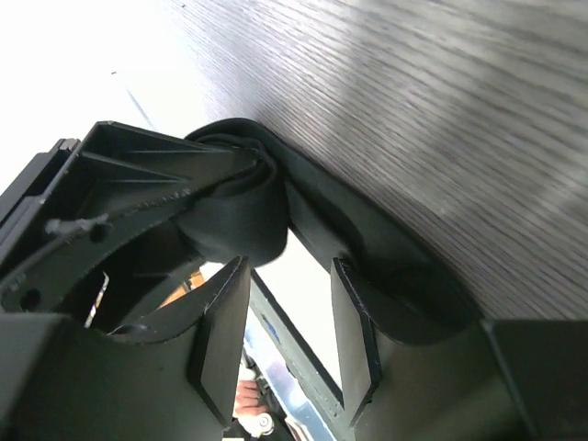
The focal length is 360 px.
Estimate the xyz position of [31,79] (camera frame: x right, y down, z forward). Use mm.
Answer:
(-478, -255, 645)

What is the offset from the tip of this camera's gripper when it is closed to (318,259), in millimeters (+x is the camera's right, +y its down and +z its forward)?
(14, 2, 33)

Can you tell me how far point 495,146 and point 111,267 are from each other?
0.183 m

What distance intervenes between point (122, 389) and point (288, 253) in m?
0.189

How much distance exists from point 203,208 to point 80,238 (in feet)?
0.156

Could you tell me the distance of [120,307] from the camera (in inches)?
6.81

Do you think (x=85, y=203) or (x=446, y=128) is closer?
(x=446, y=128)

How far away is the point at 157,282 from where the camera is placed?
180 mm

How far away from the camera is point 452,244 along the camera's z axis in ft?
0.327

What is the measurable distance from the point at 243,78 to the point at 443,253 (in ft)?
0.397

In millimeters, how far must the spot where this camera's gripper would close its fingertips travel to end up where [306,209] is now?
27

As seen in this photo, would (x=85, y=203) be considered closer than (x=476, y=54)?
No

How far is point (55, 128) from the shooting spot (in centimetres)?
72.1

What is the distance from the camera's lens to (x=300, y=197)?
0.530 feet

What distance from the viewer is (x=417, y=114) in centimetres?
8.9

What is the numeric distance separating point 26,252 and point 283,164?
0.105 metres

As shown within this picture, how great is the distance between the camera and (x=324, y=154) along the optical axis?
0.138 metres

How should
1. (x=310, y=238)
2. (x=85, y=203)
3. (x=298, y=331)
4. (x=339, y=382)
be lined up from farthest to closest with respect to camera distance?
(x=298, y=331) → (x=339, y=382) → (x=310, y=238) → (x=85, y=203)

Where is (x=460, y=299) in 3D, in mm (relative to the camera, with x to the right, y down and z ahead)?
(48, 23, 103)

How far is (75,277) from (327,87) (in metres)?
0.116

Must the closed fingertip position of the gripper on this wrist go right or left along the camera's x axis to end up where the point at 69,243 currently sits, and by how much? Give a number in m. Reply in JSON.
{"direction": "left", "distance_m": 0.078}

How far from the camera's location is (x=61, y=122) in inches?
28.28

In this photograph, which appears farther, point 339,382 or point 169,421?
point 339,382

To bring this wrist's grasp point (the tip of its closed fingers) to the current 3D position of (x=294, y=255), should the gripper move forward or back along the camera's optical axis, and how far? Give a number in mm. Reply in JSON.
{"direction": "forward", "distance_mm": 78}

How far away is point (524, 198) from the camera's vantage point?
75 millimetres

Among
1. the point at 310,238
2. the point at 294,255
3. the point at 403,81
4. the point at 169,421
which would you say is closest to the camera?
the point at 169,421

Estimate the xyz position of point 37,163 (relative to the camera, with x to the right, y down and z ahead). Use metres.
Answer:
(-0.117, -0.025, 0.161)
